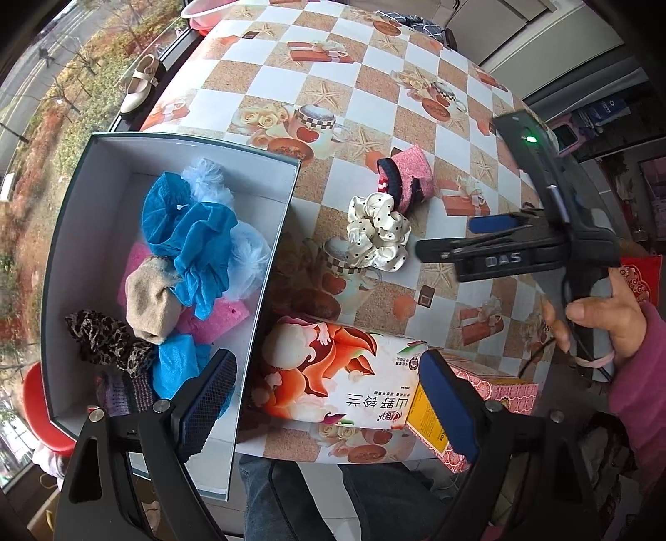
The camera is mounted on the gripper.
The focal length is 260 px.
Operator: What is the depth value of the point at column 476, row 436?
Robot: Around 58 mm.
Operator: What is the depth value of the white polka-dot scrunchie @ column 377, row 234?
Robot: Around 245 mm.
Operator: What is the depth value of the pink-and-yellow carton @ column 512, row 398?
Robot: Around 145 mm.
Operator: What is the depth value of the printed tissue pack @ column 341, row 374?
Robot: Around 203 mm.
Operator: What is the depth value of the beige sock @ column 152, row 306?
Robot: Around 175 mm.
